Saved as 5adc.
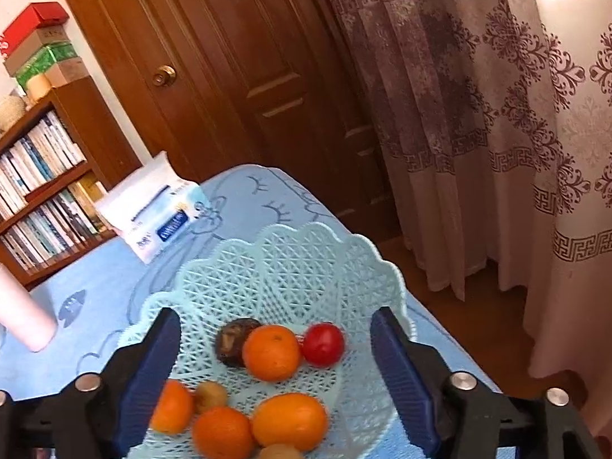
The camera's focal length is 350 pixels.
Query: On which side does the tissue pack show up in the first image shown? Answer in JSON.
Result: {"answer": "left"}
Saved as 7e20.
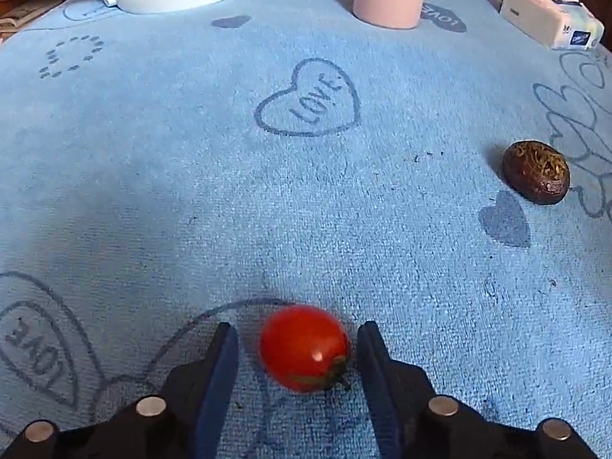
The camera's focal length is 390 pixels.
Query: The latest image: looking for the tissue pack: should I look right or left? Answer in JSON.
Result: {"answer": "right"}
